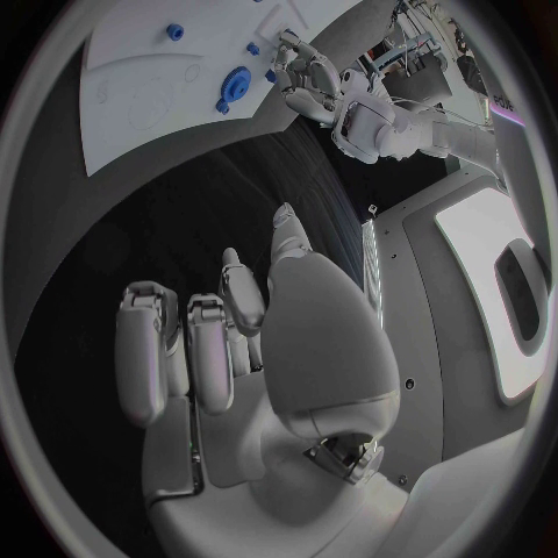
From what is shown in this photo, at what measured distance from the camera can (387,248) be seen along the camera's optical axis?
213.0 centimetres

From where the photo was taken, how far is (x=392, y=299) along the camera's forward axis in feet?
5.118

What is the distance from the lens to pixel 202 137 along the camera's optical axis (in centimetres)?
26.5

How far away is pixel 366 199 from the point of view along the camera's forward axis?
110.23 inches

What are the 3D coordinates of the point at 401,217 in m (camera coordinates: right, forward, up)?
(2.335, 2.239, 0.892)

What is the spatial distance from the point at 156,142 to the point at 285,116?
56.0 centimetres

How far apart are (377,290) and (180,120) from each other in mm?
2270

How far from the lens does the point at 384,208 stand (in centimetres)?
274.7

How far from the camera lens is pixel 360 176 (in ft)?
8.517

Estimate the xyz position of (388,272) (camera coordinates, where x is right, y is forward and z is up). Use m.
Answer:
(1.583, 1.831, 0.068)

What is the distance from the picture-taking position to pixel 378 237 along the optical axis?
8.122 ft

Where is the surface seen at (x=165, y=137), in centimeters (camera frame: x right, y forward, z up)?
(-17.5, 17.8, 18.2)

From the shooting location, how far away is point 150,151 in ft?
0.558

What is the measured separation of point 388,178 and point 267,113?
3.251 m

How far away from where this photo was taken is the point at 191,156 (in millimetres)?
284
